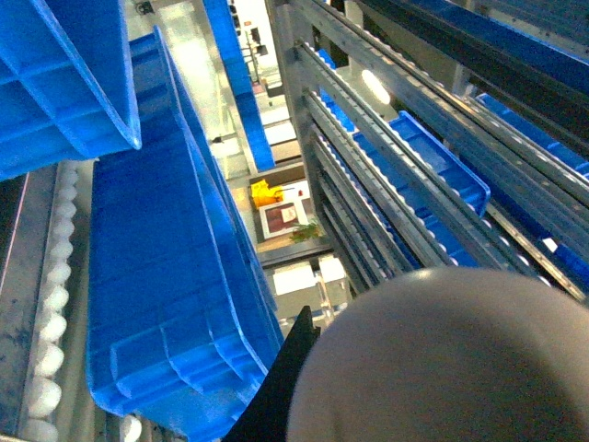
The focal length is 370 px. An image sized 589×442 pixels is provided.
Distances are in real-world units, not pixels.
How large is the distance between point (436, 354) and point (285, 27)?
97.8 cm

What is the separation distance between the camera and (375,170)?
0.789 m

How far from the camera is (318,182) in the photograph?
50.08 inches

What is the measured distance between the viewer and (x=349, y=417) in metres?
0.067

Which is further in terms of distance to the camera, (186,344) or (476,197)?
(476,197)

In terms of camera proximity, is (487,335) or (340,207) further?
(340,207)

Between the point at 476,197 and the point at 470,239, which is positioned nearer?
the point at 470,239

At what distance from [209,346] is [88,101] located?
0.254 metres

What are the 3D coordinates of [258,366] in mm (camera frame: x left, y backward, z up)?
(51, -417, -158)

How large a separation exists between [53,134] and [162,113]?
48.7 cm

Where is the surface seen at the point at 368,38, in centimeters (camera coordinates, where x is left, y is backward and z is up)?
(-11.1, -62.2, 32.3)

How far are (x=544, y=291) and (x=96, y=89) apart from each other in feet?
0.686

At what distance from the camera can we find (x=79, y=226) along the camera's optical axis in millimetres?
520

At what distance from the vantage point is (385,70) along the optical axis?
0.533 metres

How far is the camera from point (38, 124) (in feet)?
0.621

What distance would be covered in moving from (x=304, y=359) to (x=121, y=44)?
321mm

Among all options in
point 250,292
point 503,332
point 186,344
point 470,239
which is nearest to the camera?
point 503,332

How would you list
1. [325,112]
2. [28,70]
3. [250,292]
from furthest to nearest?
[325,112] > [250,292] > [28,70]

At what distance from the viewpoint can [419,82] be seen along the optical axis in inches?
19.41

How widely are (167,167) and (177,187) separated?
0.055 meters

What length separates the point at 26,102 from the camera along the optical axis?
18.2 centimetres

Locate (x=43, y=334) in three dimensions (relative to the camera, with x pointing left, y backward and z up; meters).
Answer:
(0.241, -0.339, -0.100)

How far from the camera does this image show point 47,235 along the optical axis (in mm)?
416
